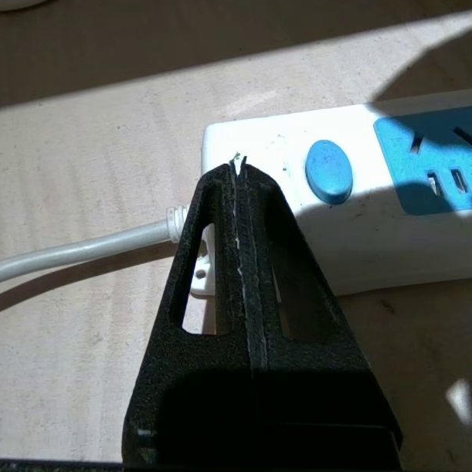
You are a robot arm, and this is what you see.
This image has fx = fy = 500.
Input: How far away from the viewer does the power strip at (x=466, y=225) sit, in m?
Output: 0.126 m
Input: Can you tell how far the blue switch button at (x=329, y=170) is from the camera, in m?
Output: 0.132 m
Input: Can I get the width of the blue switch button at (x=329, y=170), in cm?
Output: 1.2 cm
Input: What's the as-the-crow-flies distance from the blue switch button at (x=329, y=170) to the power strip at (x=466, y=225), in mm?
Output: 37 mm
